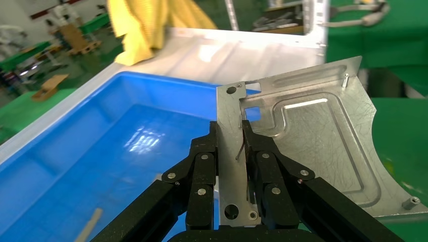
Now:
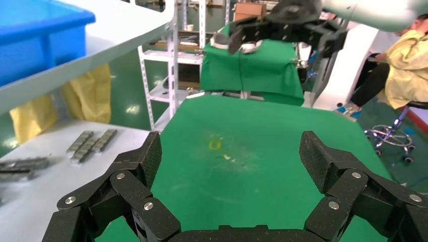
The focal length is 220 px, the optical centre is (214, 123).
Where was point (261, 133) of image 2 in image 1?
out of view
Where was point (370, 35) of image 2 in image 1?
out of view
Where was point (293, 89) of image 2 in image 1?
out of view
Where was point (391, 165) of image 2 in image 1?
out of view
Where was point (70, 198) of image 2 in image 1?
on the gripper
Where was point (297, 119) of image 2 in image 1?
out of view
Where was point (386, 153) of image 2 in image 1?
out of view
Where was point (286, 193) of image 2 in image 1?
out of view
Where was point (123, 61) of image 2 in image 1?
hidden
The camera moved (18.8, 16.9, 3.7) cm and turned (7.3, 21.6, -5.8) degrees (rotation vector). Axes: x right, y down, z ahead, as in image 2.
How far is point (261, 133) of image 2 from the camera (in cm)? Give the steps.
Match in image 1: out of view, so can't triangulate
Depth by eye ≈ 68.3 cm
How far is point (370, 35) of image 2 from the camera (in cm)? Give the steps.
Match in image 1: out of view, so can't triangulate
Depth by eye ≈ 174.6 cm
